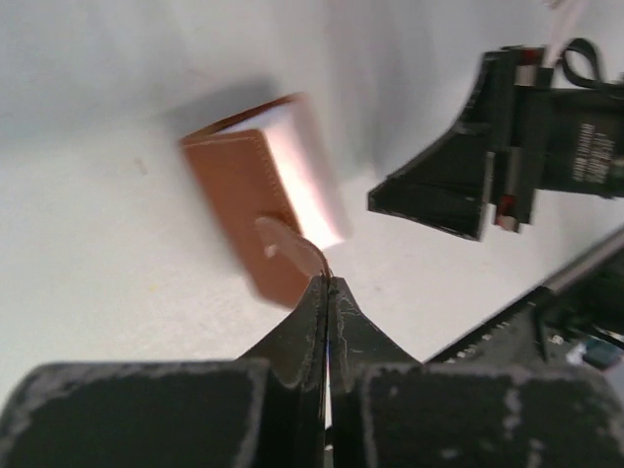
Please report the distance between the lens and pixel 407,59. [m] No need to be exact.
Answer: It's about 0.32 metres away.
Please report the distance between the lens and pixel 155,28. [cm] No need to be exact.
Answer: About 25 centimetres.
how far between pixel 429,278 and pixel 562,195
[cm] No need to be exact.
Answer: roughly 18 centimetres
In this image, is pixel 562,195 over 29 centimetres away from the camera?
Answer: Yes
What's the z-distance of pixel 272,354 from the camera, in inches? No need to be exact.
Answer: It's roughly 3 inches from the lens.
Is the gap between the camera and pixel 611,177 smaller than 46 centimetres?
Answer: Yes
